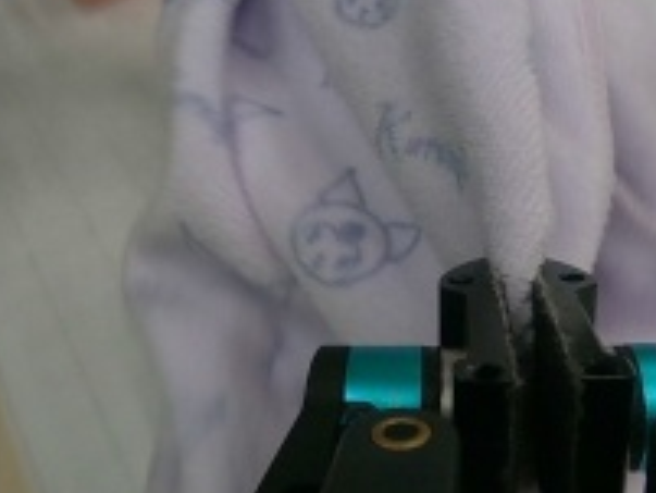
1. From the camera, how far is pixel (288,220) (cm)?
17.5 cm.
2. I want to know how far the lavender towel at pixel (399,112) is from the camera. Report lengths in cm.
15.5 cm.
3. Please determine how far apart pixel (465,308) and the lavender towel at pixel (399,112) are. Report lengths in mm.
68 mm.
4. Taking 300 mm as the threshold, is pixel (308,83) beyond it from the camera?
No.
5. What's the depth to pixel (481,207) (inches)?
5.1 in.
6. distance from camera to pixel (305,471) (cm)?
7.3 cm.
